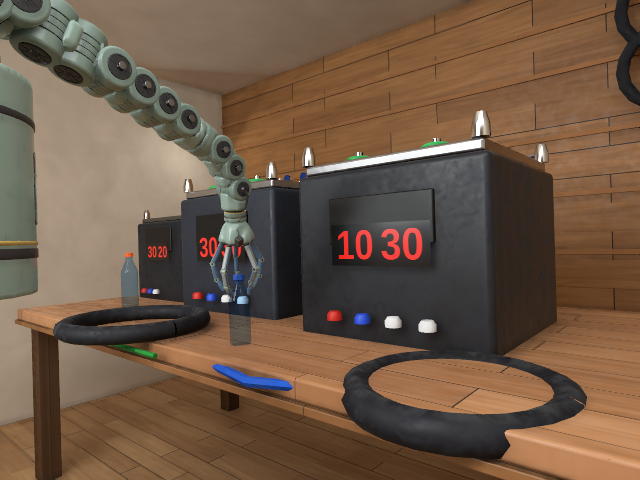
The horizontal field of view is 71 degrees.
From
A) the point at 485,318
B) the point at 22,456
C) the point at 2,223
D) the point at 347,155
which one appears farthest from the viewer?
the point at 347,155

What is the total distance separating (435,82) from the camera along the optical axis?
9.076ft

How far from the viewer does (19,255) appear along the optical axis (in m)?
0.66

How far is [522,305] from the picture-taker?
1.20m

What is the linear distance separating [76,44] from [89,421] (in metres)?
2.74

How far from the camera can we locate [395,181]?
3.933ft

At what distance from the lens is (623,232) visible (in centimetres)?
214.8

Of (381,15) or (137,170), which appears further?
(137,170)

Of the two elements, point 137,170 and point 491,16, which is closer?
point 491,16

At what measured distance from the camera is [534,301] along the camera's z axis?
4.207 feet

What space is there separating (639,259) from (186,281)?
2.13 metres

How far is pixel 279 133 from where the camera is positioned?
12.041 ft

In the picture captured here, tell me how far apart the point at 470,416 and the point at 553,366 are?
400 millimetres

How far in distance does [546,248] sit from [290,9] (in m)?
2.08

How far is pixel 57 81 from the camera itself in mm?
3096

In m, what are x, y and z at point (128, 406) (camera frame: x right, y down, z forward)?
(-1.331, 1.158, 3.089)

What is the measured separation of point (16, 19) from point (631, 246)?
2.46 m

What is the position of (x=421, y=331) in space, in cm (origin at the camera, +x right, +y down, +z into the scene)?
(25.3, 22.8, 110.8)

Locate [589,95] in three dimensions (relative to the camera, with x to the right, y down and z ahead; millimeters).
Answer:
(1352, -725, 2230)

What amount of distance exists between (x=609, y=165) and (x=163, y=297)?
2346mm

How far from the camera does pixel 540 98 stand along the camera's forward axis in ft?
7.80

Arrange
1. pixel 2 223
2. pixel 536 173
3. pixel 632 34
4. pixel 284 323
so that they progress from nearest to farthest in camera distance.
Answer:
pixel 2 223
pixel 536 173
pixel 284 323
pixel 632 34
